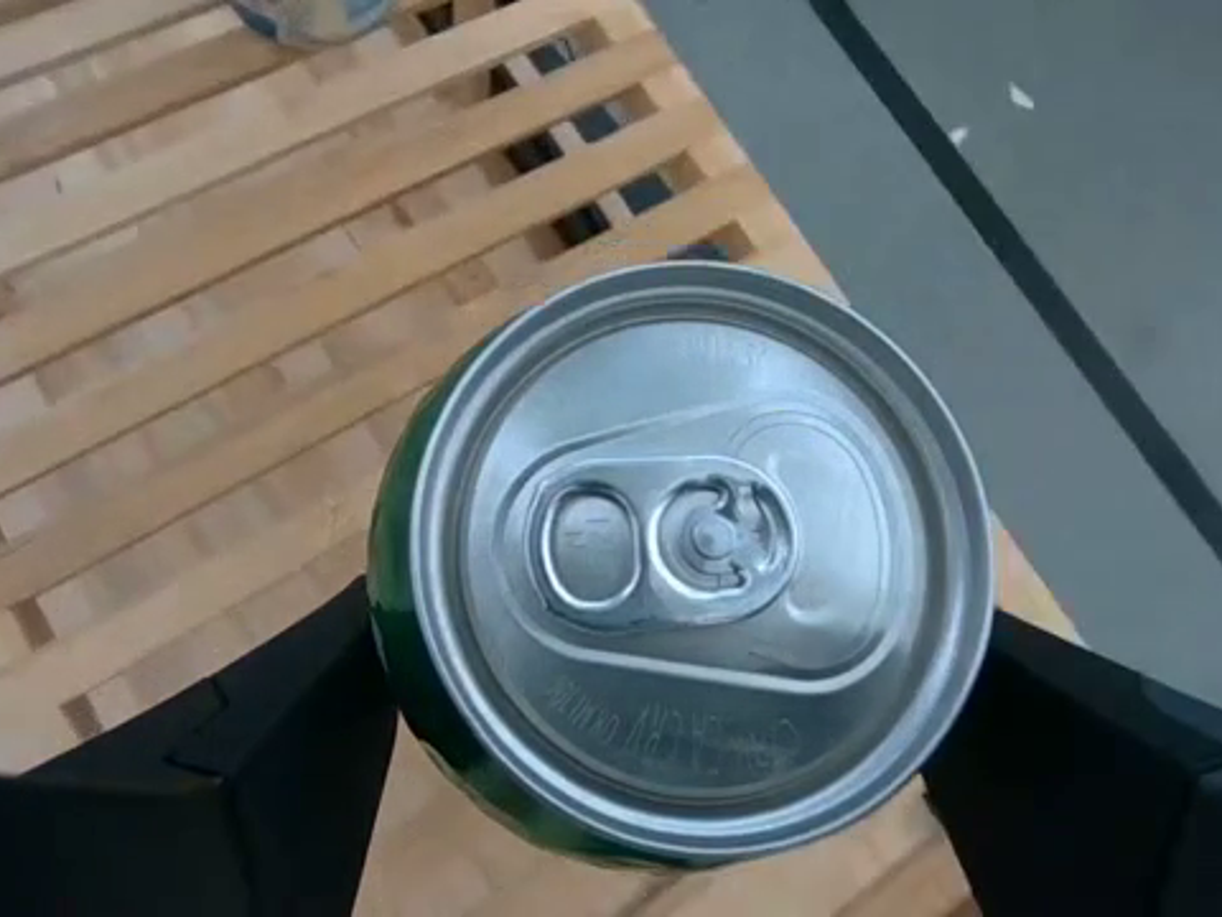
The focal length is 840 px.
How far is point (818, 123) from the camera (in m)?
1.470
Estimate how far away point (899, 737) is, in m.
0.077
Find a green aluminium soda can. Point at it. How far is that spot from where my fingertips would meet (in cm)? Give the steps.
Where the fingertips would meet: at (661, 605), depth ≈ 10.9 cm
Green aluminium soda can: at (683, 543), depth ≈ 7.7 cm
Ahead = object depth - fingertip depth = 7.7 - 10.9 = -3.2 cm
Right of the fingertips ≈ -0.1 cm
Down from the fingertips ≈ -1.1 cm
Distance = √(ahead² + right² + down²) = √((-3.2)² + (-0.1)² + (-1.1)²) = 3.4 cm
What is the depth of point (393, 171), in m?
0.238
